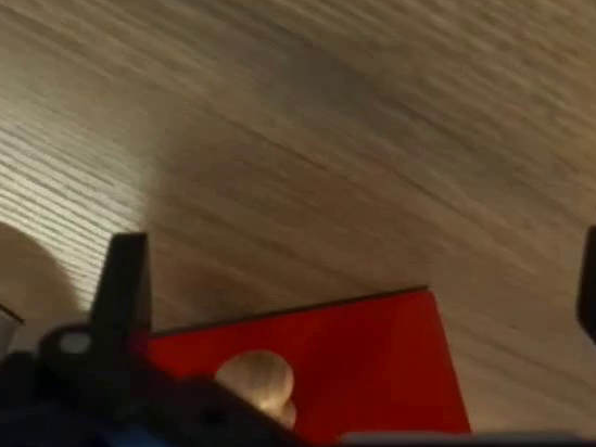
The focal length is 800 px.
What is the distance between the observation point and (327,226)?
0.865ft

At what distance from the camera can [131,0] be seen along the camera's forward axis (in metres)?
0.21

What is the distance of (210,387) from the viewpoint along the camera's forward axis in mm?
98

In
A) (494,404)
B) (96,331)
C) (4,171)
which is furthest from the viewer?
(494,404)

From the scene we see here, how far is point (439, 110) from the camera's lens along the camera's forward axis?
0.776ft

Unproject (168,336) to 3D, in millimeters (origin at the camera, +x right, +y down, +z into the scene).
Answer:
(-48, 42, 292)

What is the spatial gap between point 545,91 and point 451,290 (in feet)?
0.26

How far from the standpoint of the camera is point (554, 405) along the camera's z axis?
1.044ft

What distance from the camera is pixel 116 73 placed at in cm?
22.8

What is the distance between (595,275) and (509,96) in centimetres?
8.6

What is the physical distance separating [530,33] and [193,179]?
0.11 metres

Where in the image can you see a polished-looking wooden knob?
[255, 377]

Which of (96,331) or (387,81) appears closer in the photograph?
(96,331)

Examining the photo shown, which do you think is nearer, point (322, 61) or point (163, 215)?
point (322, 61)

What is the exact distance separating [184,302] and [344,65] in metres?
0.11

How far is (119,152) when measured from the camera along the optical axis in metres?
0.24

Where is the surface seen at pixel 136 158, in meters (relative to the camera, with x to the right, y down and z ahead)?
(-0.051, -0.020, 0.246)

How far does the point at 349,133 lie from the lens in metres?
0.24
